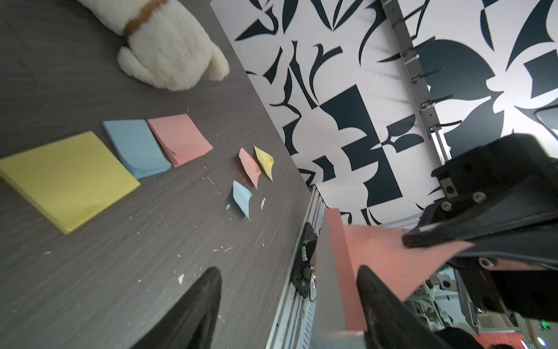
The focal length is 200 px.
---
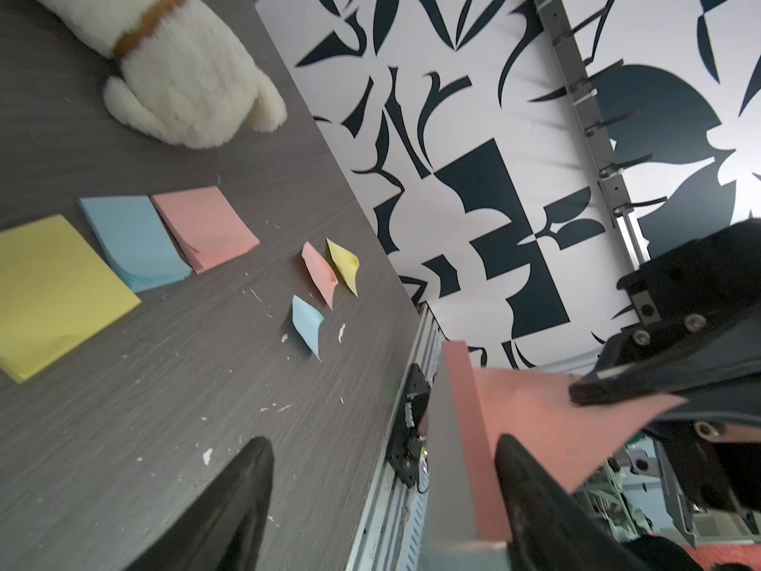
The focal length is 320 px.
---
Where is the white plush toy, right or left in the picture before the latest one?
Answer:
Left.
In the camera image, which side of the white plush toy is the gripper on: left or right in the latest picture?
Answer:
Right.
